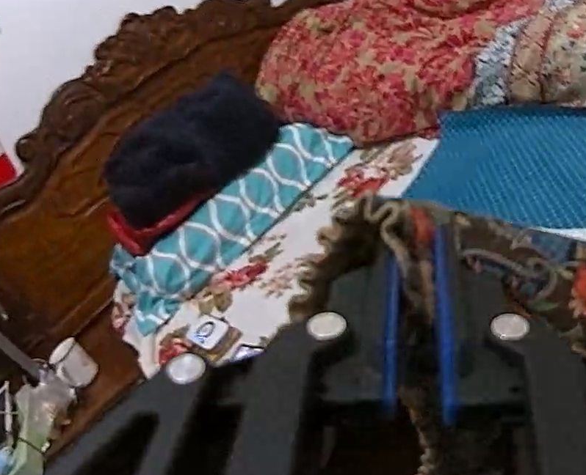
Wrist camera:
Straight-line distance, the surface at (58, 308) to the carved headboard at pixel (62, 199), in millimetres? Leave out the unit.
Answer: 329
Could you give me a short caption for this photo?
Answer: A gripper reaches over a bed with patterned fabrics piled on it.
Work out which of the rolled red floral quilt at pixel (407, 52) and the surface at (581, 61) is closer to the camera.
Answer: surface at (581, 61)
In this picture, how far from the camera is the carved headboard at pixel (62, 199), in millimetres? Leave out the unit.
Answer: 1219
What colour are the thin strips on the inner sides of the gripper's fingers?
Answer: Blue
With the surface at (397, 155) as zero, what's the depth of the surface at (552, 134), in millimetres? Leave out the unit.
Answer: -326
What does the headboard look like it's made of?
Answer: Dark carved wood
